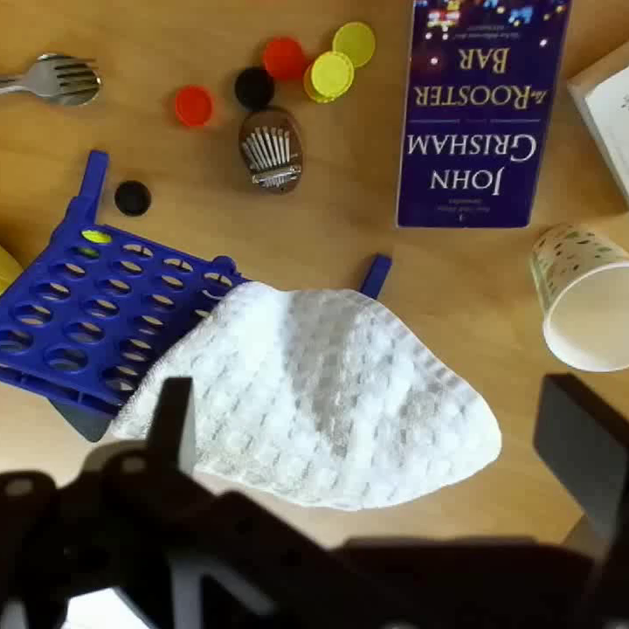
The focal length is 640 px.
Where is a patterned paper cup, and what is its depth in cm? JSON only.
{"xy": [608, 307], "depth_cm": 49.6}
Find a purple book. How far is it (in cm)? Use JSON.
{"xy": [472, 114], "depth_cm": 48.7}
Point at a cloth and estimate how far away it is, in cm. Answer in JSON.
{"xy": [332, 403], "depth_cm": 41.8}
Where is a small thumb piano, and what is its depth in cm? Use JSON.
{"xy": [269, 150], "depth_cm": 51.9}
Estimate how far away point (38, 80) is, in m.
0.519
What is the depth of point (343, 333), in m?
0.465
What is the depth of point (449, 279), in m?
0.583
